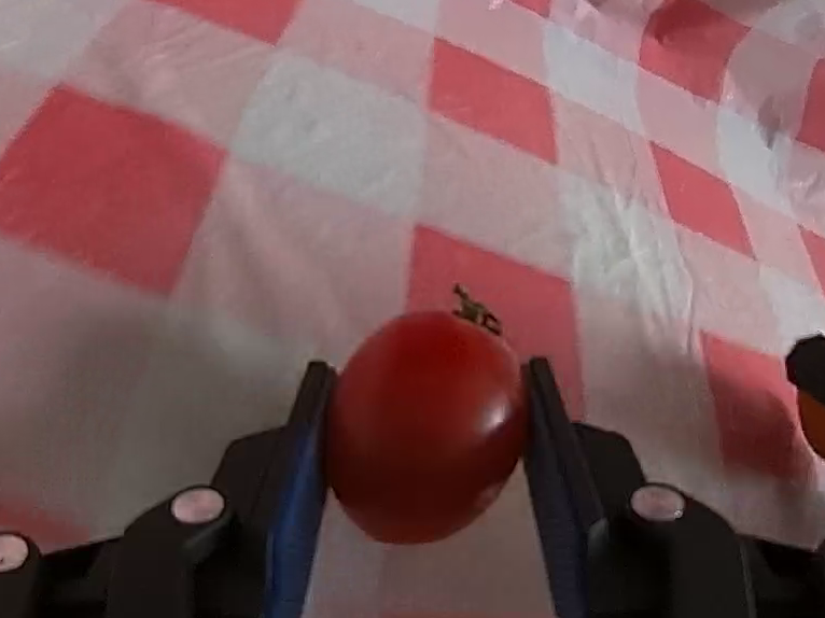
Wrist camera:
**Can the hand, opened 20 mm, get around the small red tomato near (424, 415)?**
No

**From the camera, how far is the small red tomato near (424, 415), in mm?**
About 99 mm

